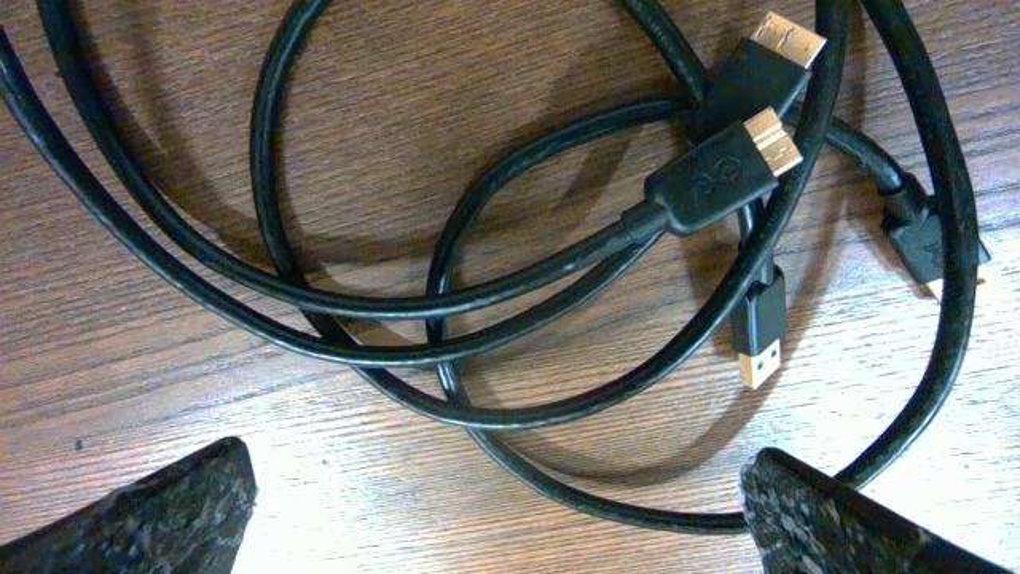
Could you tell me whether the plug at <713, 180> would fit into a gap 30mm wide? Yes
What is the longest measurement of the plug at <713, 180>? 26mm
